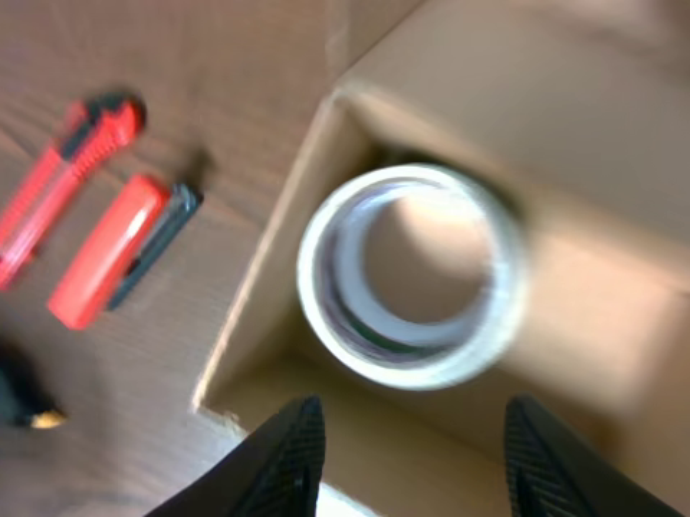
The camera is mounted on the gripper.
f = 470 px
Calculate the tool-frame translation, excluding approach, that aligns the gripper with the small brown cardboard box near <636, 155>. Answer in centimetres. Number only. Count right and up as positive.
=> (8.9, 3.1)
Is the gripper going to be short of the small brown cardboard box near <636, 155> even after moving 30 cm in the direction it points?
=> no
